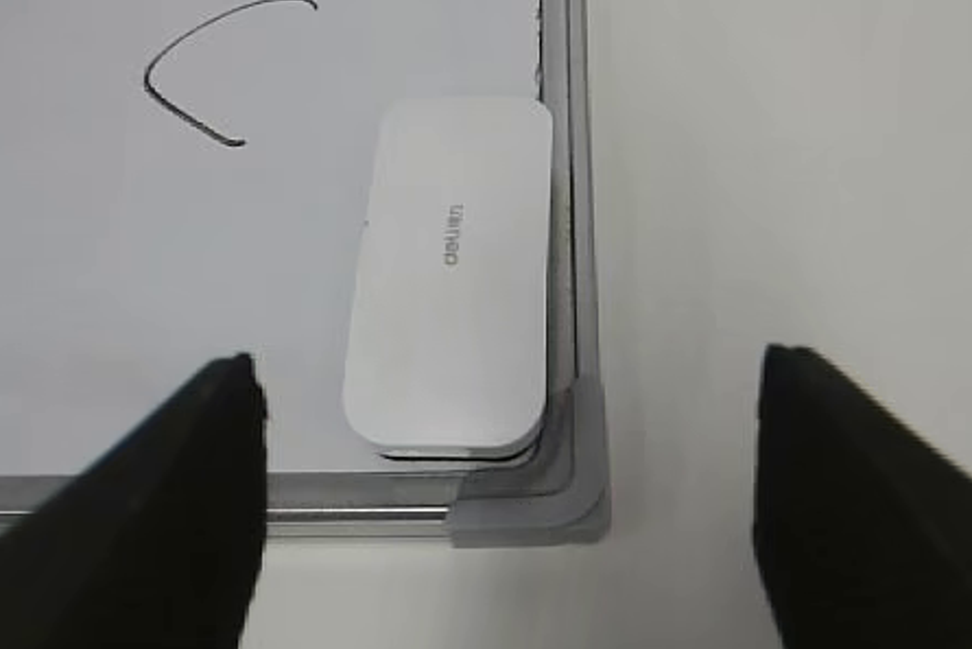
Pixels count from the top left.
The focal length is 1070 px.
[request] Tell me how far into the scene the eraser at (451, 272) sits, measured from the camera.
[1] 52 cm [2] 35 cm
[reply] 2
[request] I'm about to grab the eraser at (451, 272). How wide is it?
[1] 11 cm [2] 6 cm
[reply] 2
